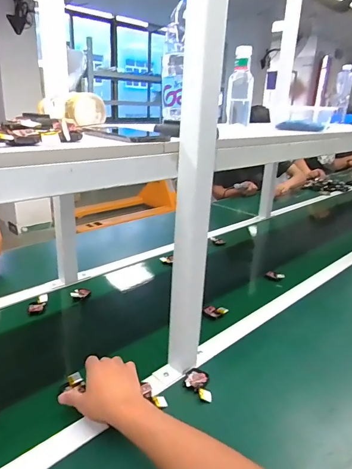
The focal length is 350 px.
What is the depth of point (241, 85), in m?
0.92
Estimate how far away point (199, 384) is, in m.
0.61
